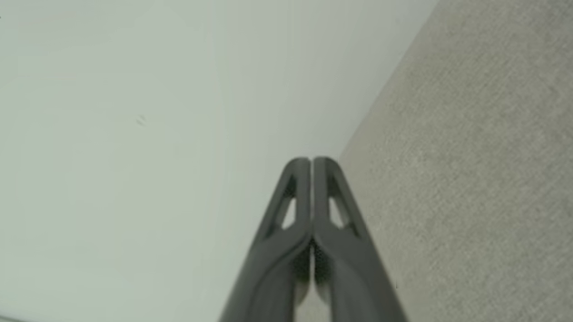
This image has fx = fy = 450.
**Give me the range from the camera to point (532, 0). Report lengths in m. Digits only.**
0.250

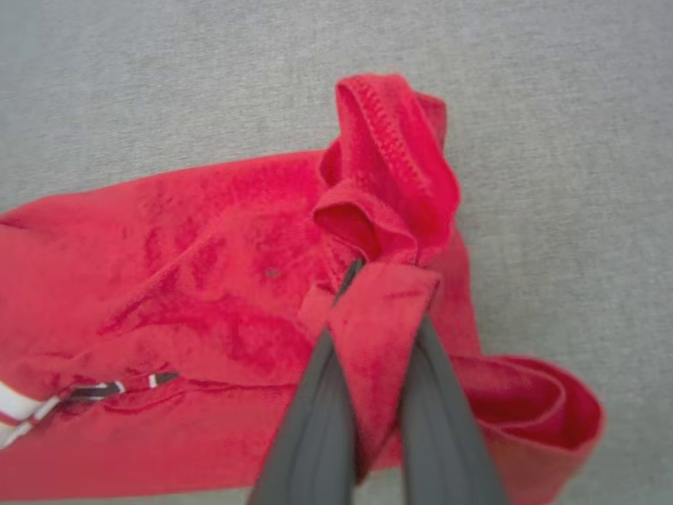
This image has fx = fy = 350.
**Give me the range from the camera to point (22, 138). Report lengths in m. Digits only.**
0.222

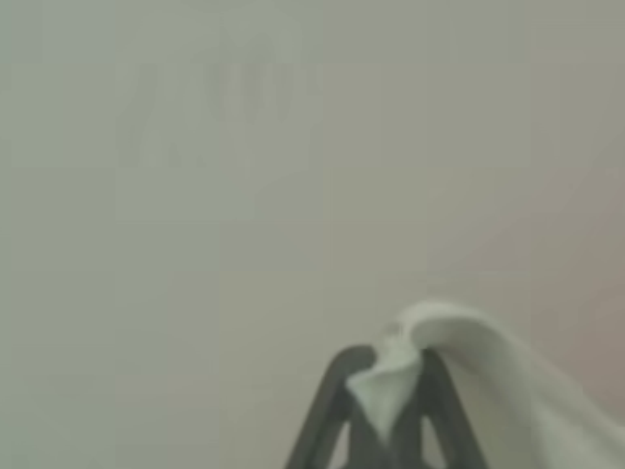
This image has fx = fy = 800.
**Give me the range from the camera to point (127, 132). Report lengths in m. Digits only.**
0.307

